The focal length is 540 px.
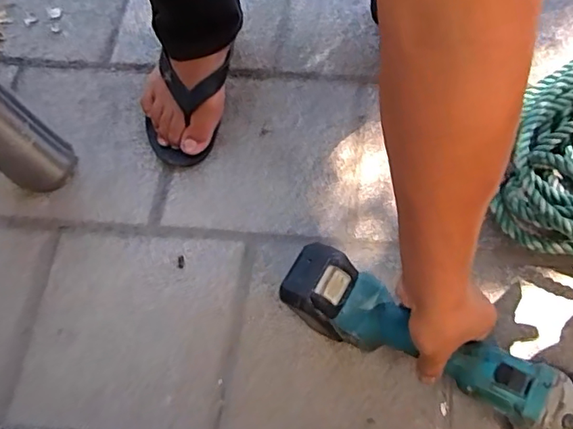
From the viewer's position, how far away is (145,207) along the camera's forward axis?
2.465 feet

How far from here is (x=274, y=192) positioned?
28.65 inches

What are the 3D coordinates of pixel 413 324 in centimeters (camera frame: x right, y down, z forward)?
(11.7, 10.1, 47.6)

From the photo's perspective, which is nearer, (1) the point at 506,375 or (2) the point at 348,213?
(1) the point at 506,375

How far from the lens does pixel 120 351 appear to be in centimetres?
67.6

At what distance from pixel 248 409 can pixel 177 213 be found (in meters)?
0.273

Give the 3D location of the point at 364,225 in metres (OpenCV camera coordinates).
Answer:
(0.103, 0.014, 0.688)

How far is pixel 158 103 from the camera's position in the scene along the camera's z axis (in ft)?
2.535

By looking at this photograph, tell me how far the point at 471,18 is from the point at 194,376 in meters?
0.532

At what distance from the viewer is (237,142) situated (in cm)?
77.7

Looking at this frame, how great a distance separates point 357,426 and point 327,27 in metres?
0.573

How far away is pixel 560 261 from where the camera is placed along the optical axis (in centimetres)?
62.2

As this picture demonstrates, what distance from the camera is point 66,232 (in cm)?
75.4

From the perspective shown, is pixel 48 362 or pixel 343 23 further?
pixel 343 23

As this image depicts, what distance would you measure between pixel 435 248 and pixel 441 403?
0.283 m

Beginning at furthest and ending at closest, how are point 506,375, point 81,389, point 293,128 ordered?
point 293,128, point 81,389, point 506,375

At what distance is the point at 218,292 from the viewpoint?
684 millimetres

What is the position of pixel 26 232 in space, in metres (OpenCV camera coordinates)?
(-0.330, 0.025, 0.767)

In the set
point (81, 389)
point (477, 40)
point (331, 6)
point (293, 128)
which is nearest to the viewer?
point (477, 40)

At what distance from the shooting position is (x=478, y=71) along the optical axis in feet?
0.853

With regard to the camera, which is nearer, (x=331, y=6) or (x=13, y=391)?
(x=13, y=391)

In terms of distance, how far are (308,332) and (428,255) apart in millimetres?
290

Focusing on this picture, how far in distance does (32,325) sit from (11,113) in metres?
0.251
